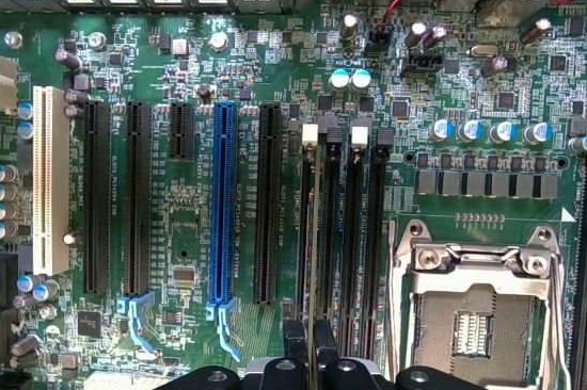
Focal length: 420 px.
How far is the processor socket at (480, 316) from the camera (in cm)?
18.2
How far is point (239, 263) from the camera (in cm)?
19.9
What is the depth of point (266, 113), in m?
0.19
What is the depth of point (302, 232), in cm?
19.4
